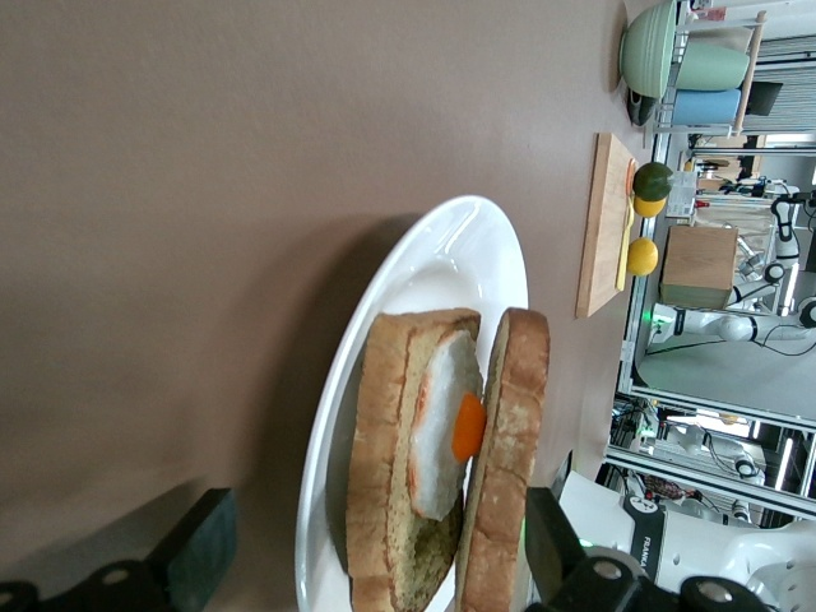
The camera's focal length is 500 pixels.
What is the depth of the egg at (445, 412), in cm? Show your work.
Physical span ≈ 8.6 cm
Endpoints: (424, 517), (462, 331)
Span in pixels = √((462 - 424)² + (517 - 331)²) = 190 px
Depth = focal length × physical span / span in pixels = 500 × 8.6 / 190 = 22.6 cm
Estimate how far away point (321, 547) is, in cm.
17.3
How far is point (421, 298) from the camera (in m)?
0.239
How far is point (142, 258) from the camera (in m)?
0.126
